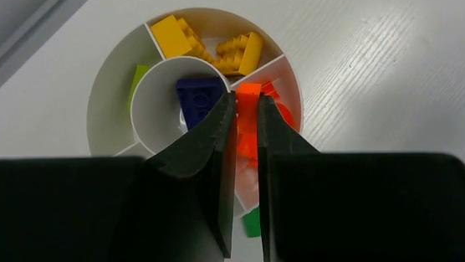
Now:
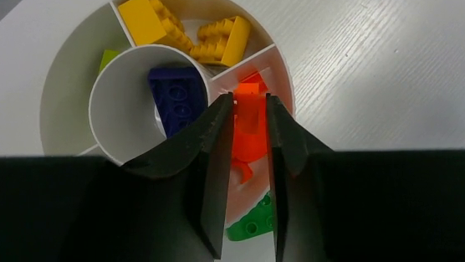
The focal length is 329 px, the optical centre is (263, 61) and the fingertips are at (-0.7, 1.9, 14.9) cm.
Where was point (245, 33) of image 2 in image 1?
[258, 47]
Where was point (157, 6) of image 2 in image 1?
[183, 25]
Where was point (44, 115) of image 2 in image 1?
[91, 120]
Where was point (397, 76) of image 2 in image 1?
[397, 84]
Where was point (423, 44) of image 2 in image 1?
[420, 54]
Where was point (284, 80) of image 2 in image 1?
[294, 88]
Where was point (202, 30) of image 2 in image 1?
[221, 46]
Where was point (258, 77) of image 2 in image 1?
[271, 86]
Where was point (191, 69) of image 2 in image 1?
[214, 79]
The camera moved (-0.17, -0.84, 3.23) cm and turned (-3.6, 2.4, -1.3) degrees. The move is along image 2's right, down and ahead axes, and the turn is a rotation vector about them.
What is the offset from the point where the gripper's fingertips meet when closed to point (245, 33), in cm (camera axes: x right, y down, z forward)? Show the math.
Match in image 1: (258, 47)
Lens distortion: small
Without the rotation = (258, 47) rotated by (3.6, -2.4, 1.3) degrees = (245, 26)
Disparity in y = 26 - 33 = -7 px, too small to triangulate
Estimated depth ≈ 20.9 cm
Right of the camera = (x - centre x) · depth / focal length = (245 - 263) · 20.9 / 329 = -1.1 cm
Down from the camera = (y - centre y) · depth / focal length = (33 - 61) · 20.9 / 329 = -1.8 cm
From the fingertips = (right, down, depth) - fingertips = (-1.1, -1.8, 20.9) - (-0.7, 1.9, 14.9) = (-0.4, -3.7, 6.0) cm
Between the fingers? no
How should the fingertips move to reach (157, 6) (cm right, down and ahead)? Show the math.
Match in image 1: (183, 25)
Lens distortion: small
Without the rotation = (183, 25) rotated by (3.6, -2.4, 1.3) degrees = (169, 1)
Disparity in x = 169 - 157 = 12 px
Pixels from centre = 169 - 263 = -94 px
Depth = (focal length · move right - pixels from centre · move ahead) / disparity = (329 · (-0.17) - (-94) · 3.23) / 12 = (-55.93 - (-303.62)) / 12 = 247.69 / 12 = 20.6 cm
Right of the camera = (x - centre x) · depth / focal length = (157 - 263) · 20.6 / 329 = -6.6 cm
Down from the camera = (y - centre y) · depth / focal length = (6 - 61) · 20.6 / 329 = -3.4 cm
From the fingertips = (right, down, depth) - fingertips = (-6.6, -3.4, 20.6) - (-0.7, 1.9, 14.9) = (-5.9, -5.3, 5.7) cm
Between the fingers? no
